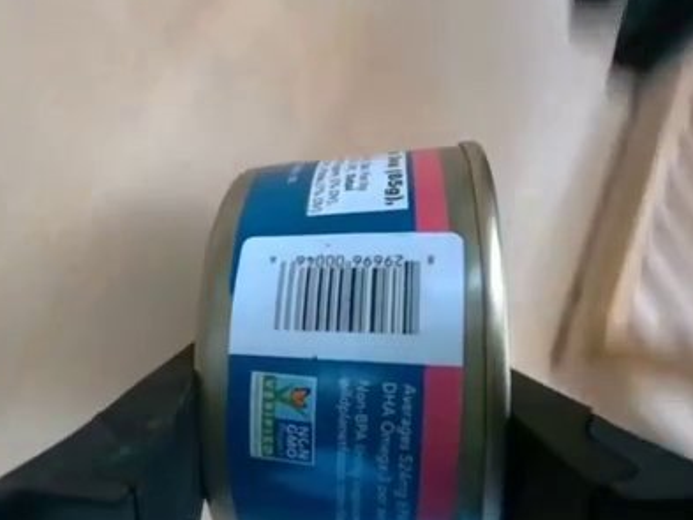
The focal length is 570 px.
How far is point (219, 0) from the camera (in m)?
0.146
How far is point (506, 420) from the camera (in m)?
0.074
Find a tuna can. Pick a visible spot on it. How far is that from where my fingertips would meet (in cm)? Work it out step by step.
Where the fingertips would meet: pixel (317, 377), depth ≈ 10.9 cm
Tuna can: pixel (353, 353), depth ≈ 7.7 cm
Forward = object depth - fingertip depth = 7.7 - 10.9 = -3.2 cm
Right of the fingertips ≈ 0.2 cm
Down from the fingertips ≈ -0.9 cm
Distance = sqrt(forward^2 + right^2 + down^2) = sqrt((-3.2)^2 + 0.2^2 + (-0.9)^2) = 3.3 cm
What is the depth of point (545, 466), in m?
0.066
